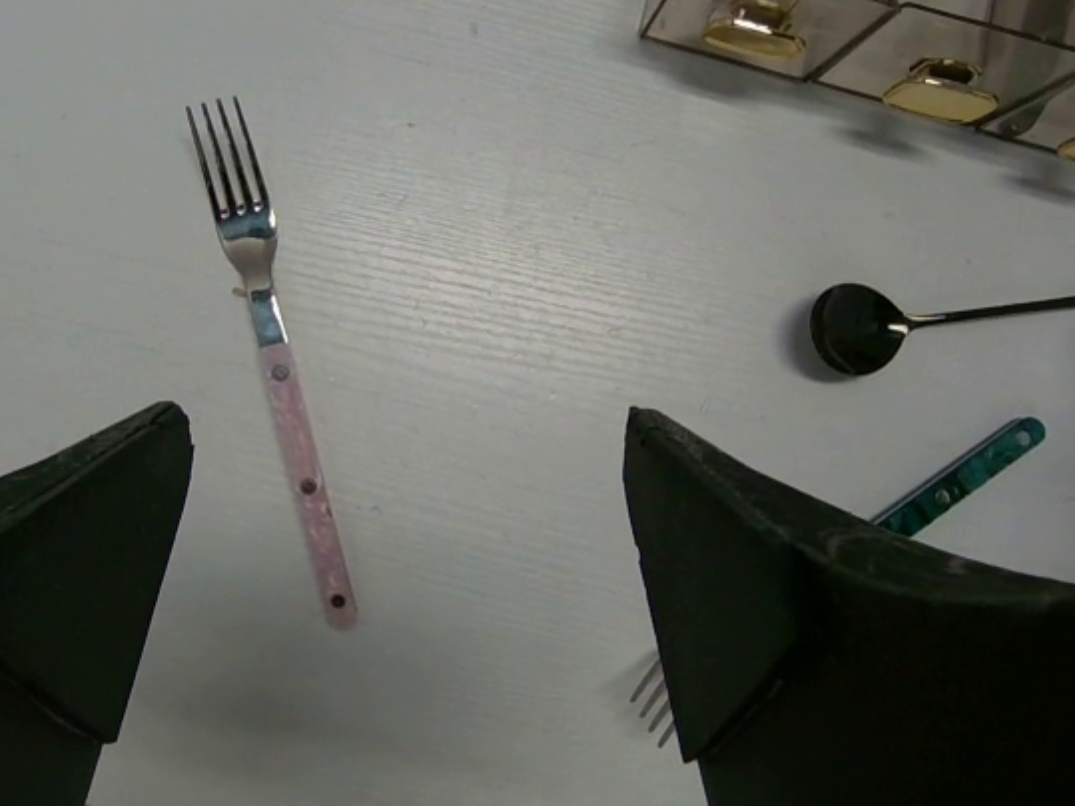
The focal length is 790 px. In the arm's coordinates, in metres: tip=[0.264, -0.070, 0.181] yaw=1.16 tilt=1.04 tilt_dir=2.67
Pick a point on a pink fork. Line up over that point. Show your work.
Pink fork: pixel (284, 425)
Going straight down, the gripper lands at: (380, 439)
Gap right in the image ≈ -0.038 m
Gap up in the image ≈ 0.005 m
Image right, in the arm's axes = (cos(yaw), sin(yaw)) = (cos(1.16), sin(1.16)) = (0.399, 0.917)
Image up, in the arm's axes = (-sin(yaw), cos(yaw)) = (-0.917, 0.399)
Move = gap right * image right + gap up * image up = -0.038 * (0.399, 0.917) + 0.005 * (-0.917, 0.399) = (-0.020, -0.033) m
Goal = tip + move = (0.264, -0.070) + (-0.020, -0.033) = (0.244, -0.103) m
Length of the move = sqrt((-0.020)^2 + (-0.033)^2) = 0.039 m
Lined up before moving (within 0.02 m)? 0.039 >= 0.02, so no
